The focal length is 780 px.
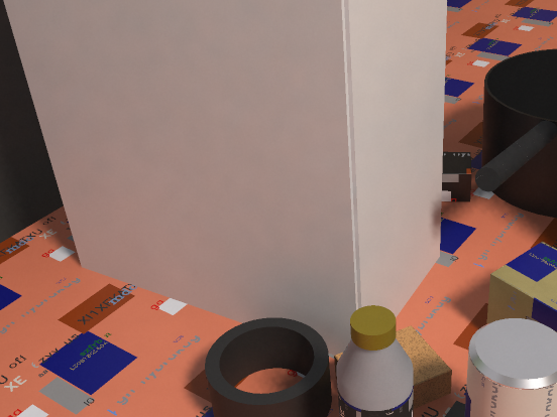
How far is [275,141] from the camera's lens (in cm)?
59.5

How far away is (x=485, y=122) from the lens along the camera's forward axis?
2.847ft

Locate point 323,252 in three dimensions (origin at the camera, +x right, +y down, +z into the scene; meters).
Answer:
(0.036, 0.035, 0.628)

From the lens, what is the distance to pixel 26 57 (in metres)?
0.706

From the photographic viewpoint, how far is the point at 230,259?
696 millimetres

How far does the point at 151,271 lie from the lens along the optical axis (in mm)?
771

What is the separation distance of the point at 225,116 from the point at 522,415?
308 mm

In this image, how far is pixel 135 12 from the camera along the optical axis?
1.989 ft

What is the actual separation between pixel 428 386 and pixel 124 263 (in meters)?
0.334

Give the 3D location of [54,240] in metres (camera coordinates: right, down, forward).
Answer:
(-0.249, 0.036, 0.885)

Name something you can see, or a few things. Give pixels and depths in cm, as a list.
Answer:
- can (515, 401): 48.5 cm
- bottle (375, 399): 51.1 cm

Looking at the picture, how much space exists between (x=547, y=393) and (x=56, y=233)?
598mm

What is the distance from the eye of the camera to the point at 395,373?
511 millimetres

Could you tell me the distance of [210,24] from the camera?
57.2 cm
